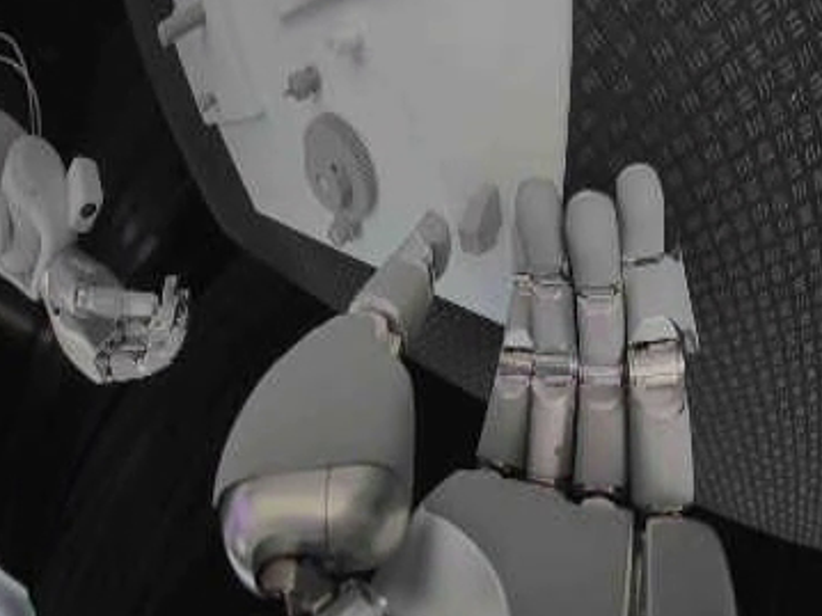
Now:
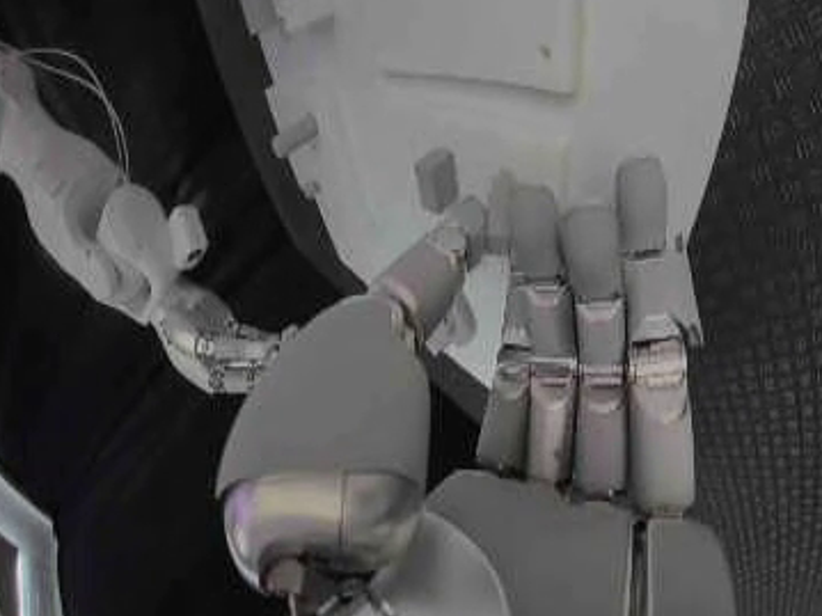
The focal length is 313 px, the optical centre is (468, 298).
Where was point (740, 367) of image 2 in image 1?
[706, 4]
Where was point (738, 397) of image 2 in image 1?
[721, 66]
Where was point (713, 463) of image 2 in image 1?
[719, 238]
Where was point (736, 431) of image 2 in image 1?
[737, 144]
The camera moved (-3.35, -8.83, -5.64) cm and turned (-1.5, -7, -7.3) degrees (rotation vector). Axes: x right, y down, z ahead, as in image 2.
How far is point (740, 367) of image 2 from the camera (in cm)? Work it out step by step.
Match in image 1: (706, 4)
Lens distortion: too large to triangulate
Depth ≈ 10.7 cm
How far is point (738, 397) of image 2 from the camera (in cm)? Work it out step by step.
Match in image 1: (721, 66)
Lens distortion: too large to triangulate
Depth ≈ 11.4 cm
